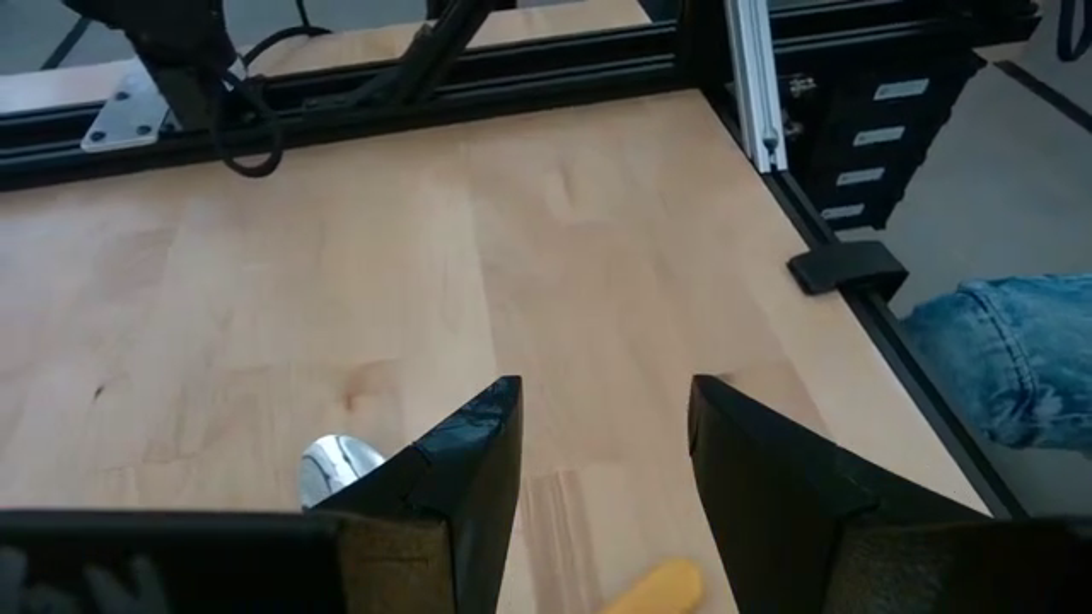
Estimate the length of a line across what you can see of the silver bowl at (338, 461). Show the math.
Physical size ≈ 3.2 cm
Edge pixels: (299, 482), (366, 442)
Size in pixels = √((366 - 299)² + (482 - 442)²) = 78 px
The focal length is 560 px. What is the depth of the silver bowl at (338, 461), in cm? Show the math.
Depth = focal length × physical size / size in pixels = 560 × 3.2 / 78 = 23.0 cm
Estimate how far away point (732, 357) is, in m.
0.271
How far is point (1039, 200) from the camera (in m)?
1.459
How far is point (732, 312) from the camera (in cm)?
28.8
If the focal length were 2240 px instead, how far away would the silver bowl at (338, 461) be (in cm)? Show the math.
Depth = focal length × physical size / size in pixels = 2240 × 3.2 / 78 = 91.9 cm
